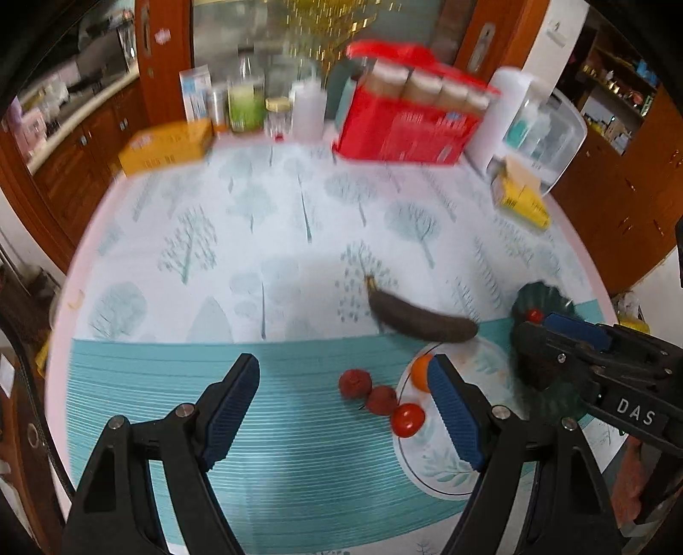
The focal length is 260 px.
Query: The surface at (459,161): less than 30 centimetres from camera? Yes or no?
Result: no
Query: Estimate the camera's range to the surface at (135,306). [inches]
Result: 9.5 inches
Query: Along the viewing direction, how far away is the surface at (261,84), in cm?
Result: 35.8 centimetres
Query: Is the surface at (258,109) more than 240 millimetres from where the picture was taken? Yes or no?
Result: yes
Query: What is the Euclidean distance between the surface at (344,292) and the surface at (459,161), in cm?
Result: 46.9 centimetres
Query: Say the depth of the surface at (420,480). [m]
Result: 0.205 metres
